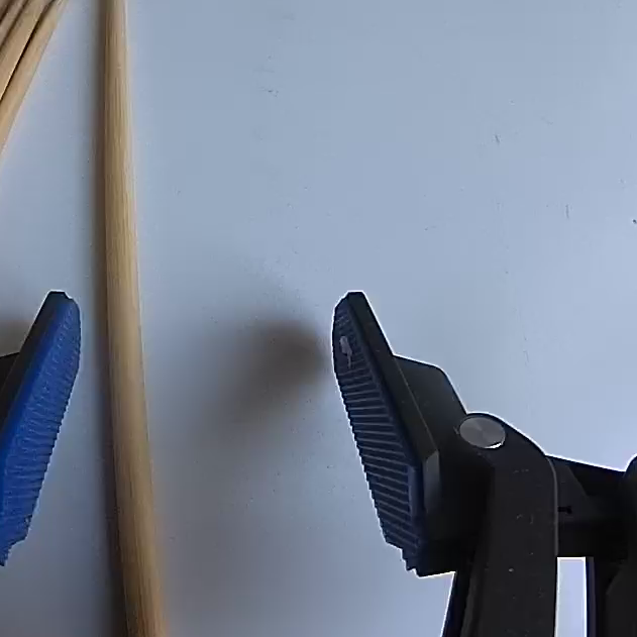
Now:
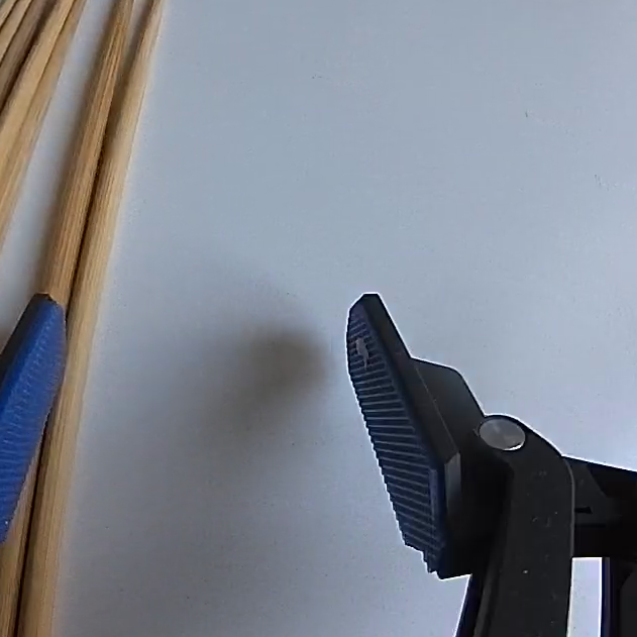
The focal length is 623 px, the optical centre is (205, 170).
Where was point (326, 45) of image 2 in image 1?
[288, 56]
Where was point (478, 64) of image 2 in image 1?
[449, 80]
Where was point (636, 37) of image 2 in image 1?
[627, 56]
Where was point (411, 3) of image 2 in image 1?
[384, 13]
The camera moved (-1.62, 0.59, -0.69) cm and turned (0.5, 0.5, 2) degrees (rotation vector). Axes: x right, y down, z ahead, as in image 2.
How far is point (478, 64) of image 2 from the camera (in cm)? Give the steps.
Match in image 1: (449, 80)
Lens distortion: too large to triangulate
Estimated depth ≈ 18.3 cm
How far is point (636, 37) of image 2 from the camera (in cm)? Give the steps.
Match in image 1: (627, 56)
Lens distortion: too large to triangulate
Estimated depth ≈ 19.1 cm
